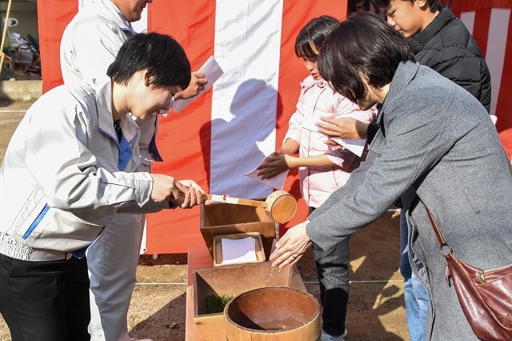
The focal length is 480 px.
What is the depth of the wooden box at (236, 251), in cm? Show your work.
Opposite edges: (212, 251), (263, 246)
Actual size ≈ 23.0 cm
Size in pixels = sqrt((263 - 212)^2 + (251 - 246)^2) = 51 px
Distance = focal length * actual size / size in pixels = 480 * 23.0 / 51 = 216.5 cm
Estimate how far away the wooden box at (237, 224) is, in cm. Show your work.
Opposite edges: (200, 229), (275, 229)
Actual size ≈ 38.1 cm
Size in pixels = 275 - 200 = 75 px
Distance = focal length * actual size / size in pixels = 480 * 38.1 / 75 = 243.8 cm
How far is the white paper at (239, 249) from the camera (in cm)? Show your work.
Opposite edges: (222, 250), (255, 250)
Actual size ≈ 14.8 cm
Size in pixels = 255 - 222 = 33 px
Distance = focal length * actual size / size in pixels = 480 * 14.8 / 33 = 215.3 cm
